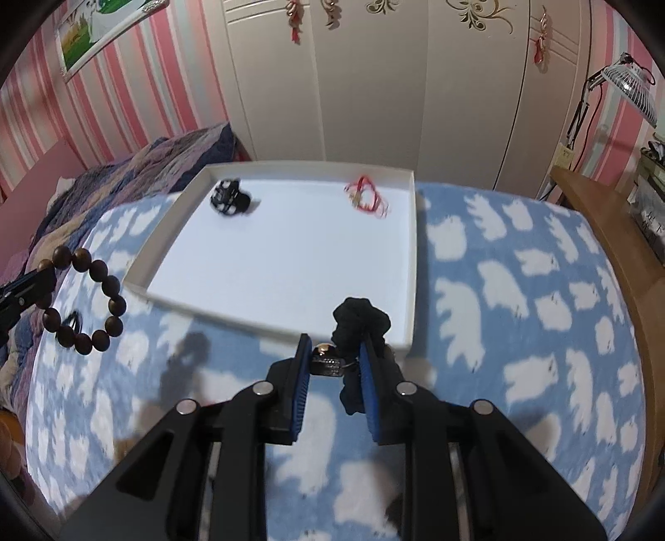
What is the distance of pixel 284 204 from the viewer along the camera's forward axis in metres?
0.342

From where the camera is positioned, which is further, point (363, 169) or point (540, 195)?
point (540, 195)

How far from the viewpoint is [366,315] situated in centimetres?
11.8

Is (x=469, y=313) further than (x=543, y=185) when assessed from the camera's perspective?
No

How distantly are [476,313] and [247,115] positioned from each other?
3.564ft

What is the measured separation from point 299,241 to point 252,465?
0.887ft

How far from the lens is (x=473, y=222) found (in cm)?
30.3

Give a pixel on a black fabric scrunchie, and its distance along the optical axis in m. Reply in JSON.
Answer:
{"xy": [360, 325], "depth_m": 0.115}

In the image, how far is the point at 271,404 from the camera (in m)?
0.071

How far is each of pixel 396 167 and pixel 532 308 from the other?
3.220ft

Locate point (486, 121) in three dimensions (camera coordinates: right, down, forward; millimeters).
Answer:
(632, -628, 779)

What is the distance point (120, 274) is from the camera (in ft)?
0.957

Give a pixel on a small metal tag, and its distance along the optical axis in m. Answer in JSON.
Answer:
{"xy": [328, 366], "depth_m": 0.113}

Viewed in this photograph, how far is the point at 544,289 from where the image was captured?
0.772 feet

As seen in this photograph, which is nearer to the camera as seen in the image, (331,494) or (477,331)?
(331,494)

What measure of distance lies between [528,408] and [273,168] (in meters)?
0.444

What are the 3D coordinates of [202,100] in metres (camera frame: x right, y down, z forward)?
(-0.891, -1.176, 1.285)

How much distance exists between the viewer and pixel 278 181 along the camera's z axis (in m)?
0.374

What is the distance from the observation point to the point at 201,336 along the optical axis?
23.9 cm
